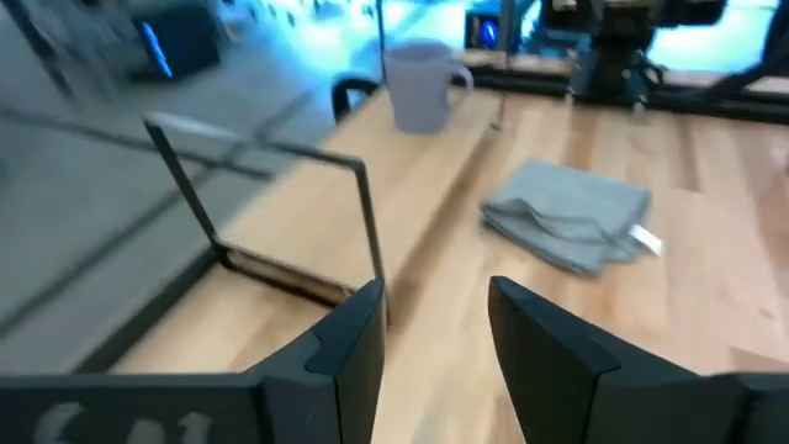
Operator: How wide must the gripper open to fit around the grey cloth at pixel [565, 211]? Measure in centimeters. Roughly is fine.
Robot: 15 centimetres
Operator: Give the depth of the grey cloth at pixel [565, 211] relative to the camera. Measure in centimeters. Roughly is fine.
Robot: 45 centimetres
